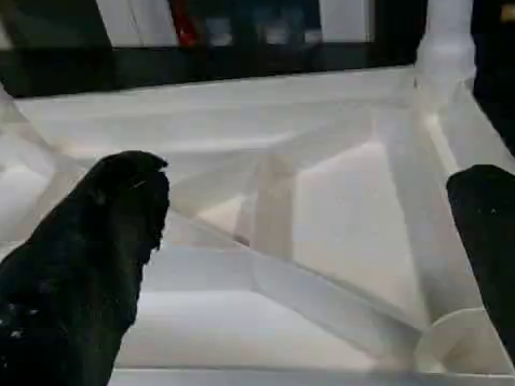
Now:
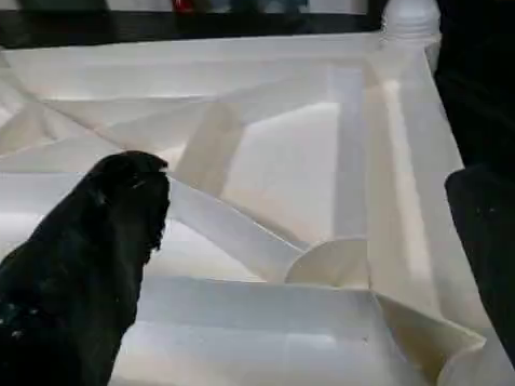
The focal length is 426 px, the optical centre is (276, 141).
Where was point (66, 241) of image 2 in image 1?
on the gripper
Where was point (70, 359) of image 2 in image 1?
on the gripper
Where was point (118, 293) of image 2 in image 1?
on the gripper
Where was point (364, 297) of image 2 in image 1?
out of view
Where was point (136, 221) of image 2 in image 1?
on the gripper
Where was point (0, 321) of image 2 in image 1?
on the gripper
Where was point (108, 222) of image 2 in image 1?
on the gripper
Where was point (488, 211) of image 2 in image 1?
on the gripper
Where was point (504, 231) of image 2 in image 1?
on the gripper
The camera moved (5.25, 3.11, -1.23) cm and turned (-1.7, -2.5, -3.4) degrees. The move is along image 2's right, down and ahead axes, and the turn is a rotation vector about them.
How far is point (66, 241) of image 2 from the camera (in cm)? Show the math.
Same point in image 1: it moves with the camera, so can't triangulate
Estimated depth ≈ 6.8 cm
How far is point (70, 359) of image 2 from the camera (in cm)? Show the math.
Same point in image 1: it moves with the camera, so can't triangulate
Estimated depth ≈ 6.3 cm
